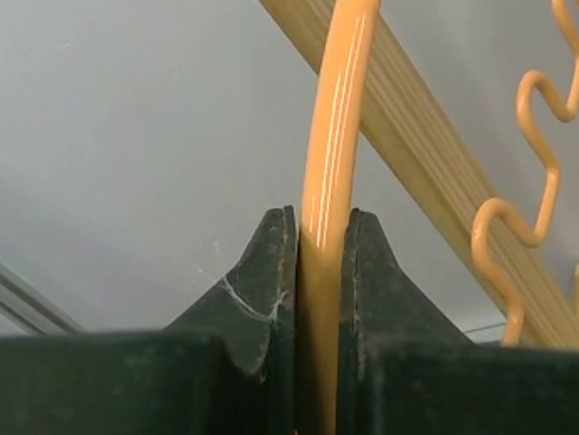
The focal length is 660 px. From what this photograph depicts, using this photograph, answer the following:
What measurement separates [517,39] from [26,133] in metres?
0.41

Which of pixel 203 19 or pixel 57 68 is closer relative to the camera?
pixel 203 19

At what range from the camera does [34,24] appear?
49.3 centimetres

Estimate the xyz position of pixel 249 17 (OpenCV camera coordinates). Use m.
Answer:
(-0.029, -0.142, 0.459)

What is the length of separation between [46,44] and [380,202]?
0.984 feet

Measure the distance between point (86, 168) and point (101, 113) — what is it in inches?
2.85

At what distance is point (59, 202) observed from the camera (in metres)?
0.64

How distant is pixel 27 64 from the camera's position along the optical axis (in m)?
0.52

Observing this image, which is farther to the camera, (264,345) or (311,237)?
(311,237)

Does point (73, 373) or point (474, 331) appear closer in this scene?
point (73, 373)

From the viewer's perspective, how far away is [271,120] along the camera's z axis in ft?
1.72

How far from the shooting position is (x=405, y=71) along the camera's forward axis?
313 millimetres

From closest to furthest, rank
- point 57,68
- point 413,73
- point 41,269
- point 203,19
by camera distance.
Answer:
point 413,73 < point 203,19 < point 57,68 < point 41,269

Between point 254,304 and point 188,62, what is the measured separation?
0.43 m

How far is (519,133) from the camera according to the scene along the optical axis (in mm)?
499

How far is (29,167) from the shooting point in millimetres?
610

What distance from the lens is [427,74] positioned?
1.545 feet

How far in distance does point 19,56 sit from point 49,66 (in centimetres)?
2.4

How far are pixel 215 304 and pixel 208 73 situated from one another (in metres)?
0.43

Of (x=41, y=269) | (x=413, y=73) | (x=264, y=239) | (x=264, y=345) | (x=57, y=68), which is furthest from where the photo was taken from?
(x=41, y=269)

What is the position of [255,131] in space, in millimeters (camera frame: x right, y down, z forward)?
(-27, -71, 537)

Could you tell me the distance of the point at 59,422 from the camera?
1.31 inches

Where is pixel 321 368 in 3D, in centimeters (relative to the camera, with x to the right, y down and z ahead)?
(0.5, 2.4, 10.8)
